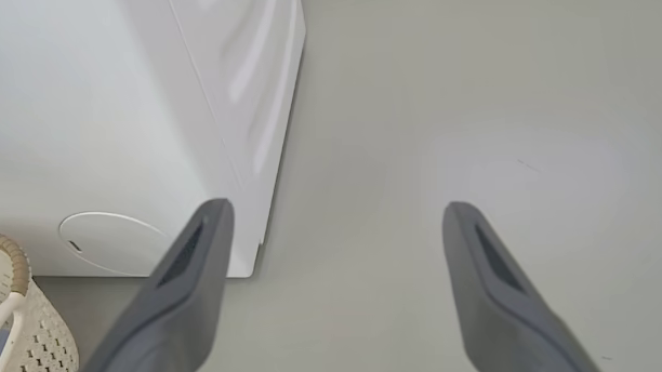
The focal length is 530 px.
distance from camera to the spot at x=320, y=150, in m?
0.618 m
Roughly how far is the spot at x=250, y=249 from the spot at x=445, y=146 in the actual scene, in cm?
24.4 cm
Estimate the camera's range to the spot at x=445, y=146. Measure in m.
0.594 m
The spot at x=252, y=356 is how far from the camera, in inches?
18.8 in
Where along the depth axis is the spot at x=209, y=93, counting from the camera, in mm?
394 mm
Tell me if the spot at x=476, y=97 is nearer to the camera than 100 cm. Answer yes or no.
Yes
